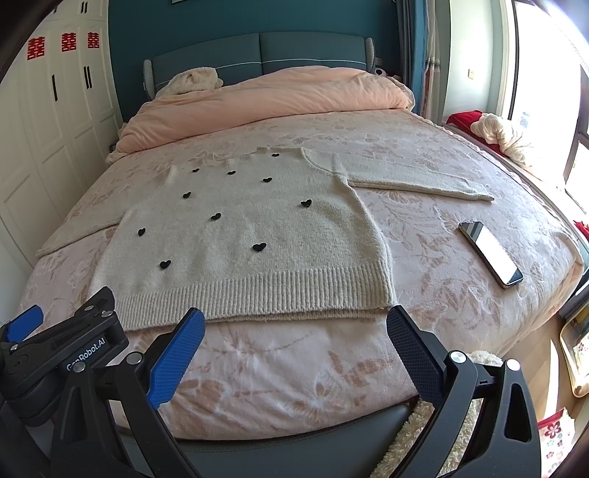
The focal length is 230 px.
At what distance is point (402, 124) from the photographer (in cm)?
92.2

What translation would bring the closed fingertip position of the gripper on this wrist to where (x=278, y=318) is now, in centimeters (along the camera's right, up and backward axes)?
(-2.1, -4.4, -12.0)

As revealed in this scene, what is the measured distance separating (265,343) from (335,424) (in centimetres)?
12.0

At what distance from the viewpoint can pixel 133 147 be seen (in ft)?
2.637

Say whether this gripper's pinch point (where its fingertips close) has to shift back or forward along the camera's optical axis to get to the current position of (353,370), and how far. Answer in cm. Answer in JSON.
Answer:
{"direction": "forward", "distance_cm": 8.0}

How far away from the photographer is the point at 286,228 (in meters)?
0.357

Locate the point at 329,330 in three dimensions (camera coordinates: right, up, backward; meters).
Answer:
(0.037, -0.092, -0.242)

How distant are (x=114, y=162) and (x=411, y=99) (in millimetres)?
1827

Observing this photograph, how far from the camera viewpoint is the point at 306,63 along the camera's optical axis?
138.3cm

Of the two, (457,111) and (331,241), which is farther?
(457,111)

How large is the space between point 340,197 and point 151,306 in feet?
1.171

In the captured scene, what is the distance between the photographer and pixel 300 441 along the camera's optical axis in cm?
17.4

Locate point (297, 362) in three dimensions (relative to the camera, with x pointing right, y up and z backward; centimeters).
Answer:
(0.2, -12.0, -21.7)

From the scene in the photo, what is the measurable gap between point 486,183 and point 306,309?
0.674 metres

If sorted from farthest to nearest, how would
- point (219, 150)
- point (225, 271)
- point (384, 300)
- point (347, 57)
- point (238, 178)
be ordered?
point (347, 57) → point (219, 150) → point (238, 178) → point (225, 271) → point (384, 300)

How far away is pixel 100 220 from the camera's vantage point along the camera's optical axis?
428 millimetres

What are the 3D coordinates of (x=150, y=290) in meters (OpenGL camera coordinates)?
(-0.208, -0.062, -0.275)

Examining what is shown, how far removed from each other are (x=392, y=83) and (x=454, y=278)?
153.4cm

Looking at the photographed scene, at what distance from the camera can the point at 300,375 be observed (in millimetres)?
208

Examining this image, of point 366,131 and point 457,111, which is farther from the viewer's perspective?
point 457,111

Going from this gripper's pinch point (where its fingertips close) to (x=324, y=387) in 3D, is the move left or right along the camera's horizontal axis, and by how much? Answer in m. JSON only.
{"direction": "right", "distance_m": 0.028}

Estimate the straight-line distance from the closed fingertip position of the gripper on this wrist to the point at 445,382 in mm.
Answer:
89

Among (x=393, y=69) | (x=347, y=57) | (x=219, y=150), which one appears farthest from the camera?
(x=393, y=69)

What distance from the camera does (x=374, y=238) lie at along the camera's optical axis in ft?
1.033

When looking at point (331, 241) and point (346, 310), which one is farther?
point (331, 241)

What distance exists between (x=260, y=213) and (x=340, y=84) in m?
1.155

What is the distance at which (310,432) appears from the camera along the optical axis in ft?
0.598
